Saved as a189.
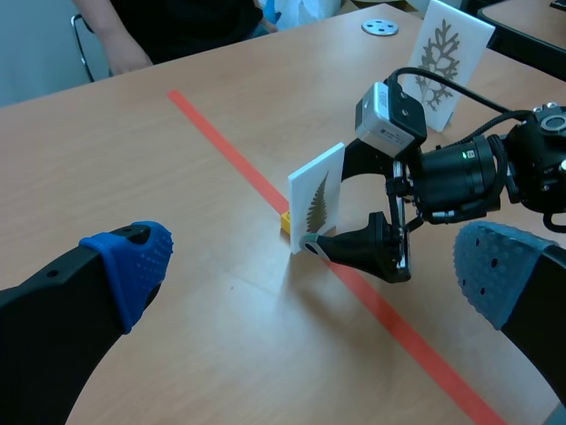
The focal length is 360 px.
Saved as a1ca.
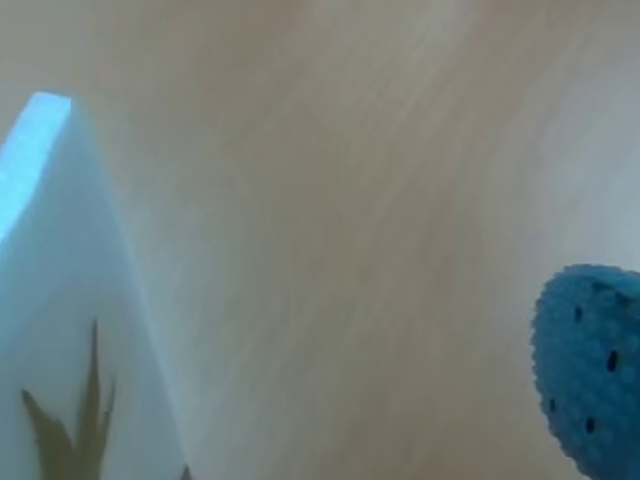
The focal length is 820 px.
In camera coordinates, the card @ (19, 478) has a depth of 85 mm.
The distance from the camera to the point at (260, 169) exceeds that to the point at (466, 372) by 31 mm.
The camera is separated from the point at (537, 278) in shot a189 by 80 mm.
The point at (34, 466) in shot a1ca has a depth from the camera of 88 mm.
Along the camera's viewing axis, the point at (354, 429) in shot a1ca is 162 mm out.
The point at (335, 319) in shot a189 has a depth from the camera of 323 mm.
